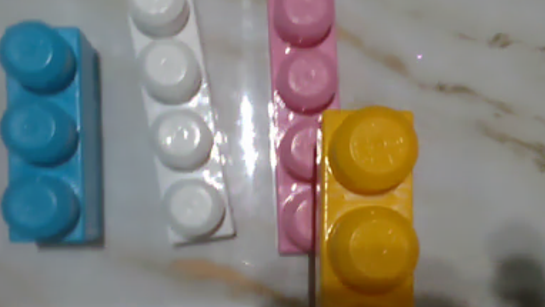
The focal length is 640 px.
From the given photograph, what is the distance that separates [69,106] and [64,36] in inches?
1.18

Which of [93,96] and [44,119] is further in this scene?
[93,96]

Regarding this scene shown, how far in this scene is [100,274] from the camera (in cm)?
30.8

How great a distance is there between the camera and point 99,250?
309 millimetres

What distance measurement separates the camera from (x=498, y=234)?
31.6 centimetres

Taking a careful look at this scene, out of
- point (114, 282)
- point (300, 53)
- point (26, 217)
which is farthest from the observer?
point (114, 282)

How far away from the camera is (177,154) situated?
0.908ft

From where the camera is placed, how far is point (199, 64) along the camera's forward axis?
0.29m

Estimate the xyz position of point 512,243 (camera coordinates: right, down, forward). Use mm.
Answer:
(117, 44, 316)

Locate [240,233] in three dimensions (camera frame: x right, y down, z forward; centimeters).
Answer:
(-1.6, 3.9, 31.2)

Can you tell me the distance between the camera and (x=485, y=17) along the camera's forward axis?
0.33 metres

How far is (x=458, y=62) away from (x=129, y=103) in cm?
16.3

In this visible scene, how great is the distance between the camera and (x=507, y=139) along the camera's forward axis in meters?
0.32

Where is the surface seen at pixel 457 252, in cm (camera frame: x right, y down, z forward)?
(9.0, 4.8, 31.4)

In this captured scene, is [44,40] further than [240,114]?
No

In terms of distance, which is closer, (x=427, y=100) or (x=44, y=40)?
(x=44, y=40)

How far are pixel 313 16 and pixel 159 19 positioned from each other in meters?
0.07

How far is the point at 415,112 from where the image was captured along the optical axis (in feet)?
1.05

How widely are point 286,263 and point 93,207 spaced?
0.10 m

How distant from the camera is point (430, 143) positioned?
1.047 ft

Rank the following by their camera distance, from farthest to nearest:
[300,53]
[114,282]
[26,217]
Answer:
1. [114,282]
2. [300,53]
3. [26,217]

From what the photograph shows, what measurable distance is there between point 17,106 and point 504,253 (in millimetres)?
232

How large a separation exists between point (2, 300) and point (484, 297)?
23.3 centimetres
